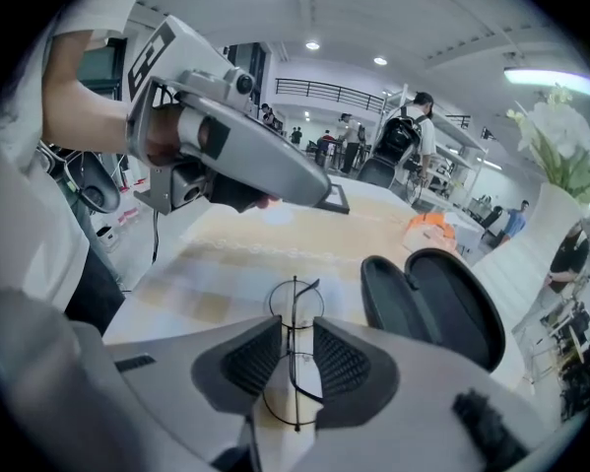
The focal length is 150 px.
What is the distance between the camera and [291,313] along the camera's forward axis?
0.439 ft

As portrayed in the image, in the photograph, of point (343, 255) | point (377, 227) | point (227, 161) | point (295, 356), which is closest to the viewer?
point (227, 161)

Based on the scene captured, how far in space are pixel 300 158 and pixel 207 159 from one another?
0.06m

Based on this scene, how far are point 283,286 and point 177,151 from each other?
0.548 feet

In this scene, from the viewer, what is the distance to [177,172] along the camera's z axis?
105 millimetres

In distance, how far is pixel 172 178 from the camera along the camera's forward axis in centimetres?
10.6

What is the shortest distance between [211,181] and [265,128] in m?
0.10

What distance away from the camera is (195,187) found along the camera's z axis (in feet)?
0.42

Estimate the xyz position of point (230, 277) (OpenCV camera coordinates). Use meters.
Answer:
(-0.073, 0.047, 0.158)

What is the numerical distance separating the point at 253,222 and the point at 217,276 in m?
0.12

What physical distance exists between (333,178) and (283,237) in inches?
19.43

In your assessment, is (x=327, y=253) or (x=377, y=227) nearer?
(x=327, y=253)

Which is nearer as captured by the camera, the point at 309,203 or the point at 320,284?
the point at 309,203

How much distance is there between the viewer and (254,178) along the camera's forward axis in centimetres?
8.5

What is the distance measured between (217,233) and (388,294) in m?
0.25

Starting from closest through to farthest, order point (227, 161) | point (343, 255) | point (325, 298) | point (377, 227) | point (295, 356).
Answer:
point (227, 161) < point (295, 356) < point (325, 298) < point (343, 255) < point (377, 227)

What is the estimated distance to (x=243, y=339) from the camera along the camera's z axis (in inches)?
2.59

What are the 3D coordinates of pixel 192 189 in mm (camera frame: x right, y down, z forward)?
(-99, -46, 126)

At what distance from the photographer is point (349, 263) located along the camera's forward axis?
0.655ft

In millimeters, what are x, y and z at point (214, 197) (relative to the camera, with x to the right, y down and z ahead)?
(-90, -43, 153)

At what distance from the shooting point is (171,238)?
19.3 centimetres

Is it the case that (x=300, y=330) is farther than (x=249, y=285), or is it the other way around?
(x=249, y=285)

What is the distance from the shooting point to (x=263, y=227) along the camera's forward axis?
0.25 meters
